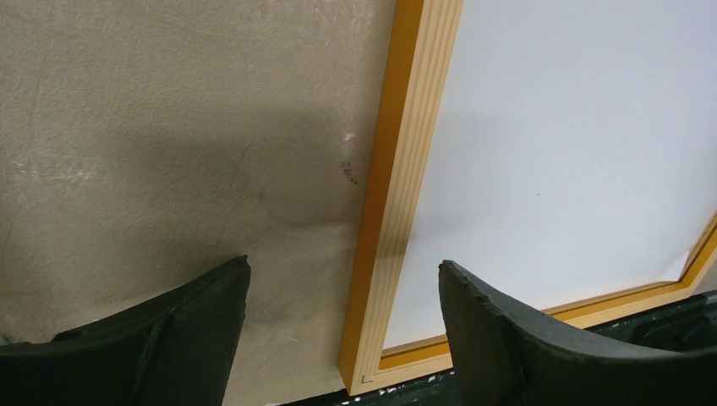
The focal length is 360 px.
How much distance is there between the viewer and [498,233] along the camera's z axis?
206 mm

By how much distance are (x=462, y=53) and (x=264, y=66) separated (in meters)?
0.08

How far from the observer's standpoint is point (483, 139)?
17.0 centimetres

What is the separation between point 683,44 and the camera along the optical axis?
19.6 cm

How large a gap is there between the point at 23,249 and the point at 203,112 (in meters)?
0.07

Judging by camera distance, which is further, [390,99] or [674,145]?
[674,145]

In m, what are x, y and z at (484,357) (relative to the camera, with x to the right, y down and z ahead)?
(0.031, 0.039, 0.095)

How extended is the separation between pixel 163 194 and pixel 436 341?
17.3cm

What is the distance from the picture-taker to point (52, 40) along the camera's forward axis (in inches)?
3.81

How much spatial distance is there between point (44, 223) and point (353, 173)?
0.11 metres

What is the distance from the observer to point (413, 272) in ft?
0.64

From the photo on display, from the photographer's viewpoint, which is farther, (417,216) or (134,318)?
(417,216)

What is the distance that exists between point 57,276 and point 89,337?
0.08 metres

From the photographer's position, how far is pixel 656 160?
0.24 m

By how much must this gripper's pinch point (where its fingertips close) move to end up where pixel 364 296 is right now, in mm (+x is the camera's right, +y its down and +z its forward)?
(8, 17, 20)

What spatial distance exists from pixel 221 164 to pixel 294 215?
0.04m

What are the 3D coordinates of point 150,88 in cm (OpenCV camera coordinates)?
(-6.5, -3.6, 11.0)

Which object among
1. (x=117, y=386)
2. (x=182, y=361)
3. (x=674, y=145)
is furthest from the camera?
(x=674, y=145)

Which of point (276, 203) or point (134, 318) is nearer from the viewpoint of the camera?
point (134, 318)

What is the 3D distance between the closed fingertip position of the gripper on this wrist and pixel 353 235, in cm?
2.2

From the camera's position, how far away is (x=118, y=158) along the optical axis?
0.12 metres

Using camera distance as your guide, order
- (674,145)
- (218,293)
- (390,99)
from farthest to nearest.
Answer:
(674,145) → (390,99) → (218,293)

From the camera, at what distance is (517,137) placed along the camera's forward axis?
0.18 m

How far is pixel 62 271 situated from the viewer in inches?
4.90

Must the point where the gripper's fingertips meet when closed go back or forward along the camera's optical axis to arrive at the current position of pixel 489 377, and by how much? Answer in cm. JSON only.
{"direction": "back", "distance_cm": 5.8}

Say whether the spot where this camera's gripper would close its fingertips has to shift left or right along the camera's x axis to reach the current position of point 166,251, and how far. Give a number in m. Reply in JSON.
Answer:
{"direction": "left", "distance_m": 0.067}

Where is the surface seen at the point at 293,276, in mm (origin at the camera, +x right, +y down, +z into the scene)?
(-32, 32, 164)
